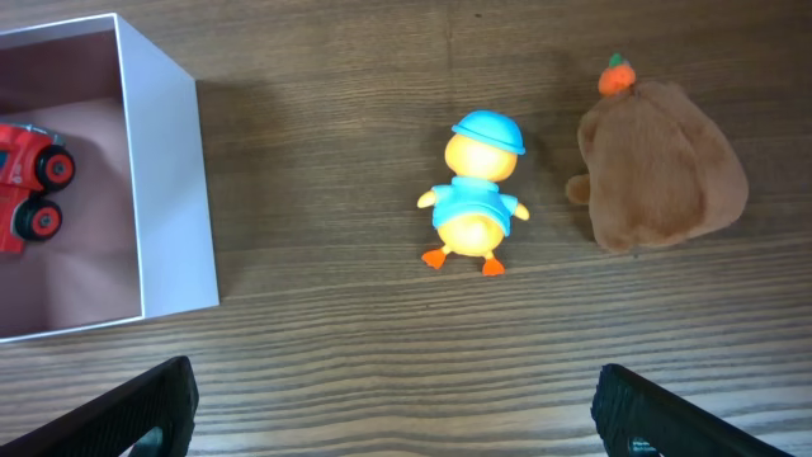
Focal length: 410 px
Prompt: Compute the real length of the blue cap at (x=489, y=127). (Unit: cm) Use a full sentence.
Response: The longest visible dimension of the blue cap at (x=489, y=127) is 4.3 centimeters.

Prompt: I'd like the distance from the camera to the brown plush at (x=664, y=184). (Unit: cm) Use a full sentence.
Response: From the lens, the brown plush at (x=664, y=184) is about 24.3 centimeters away.

